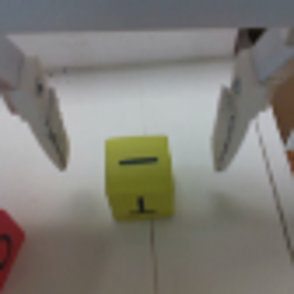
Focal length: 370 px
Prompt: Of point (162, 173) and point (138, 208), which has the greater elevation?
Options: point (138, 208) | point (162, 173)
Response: point (162, 173)

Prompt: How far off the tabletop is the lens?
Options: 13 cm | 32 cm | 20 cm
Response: 20 cm

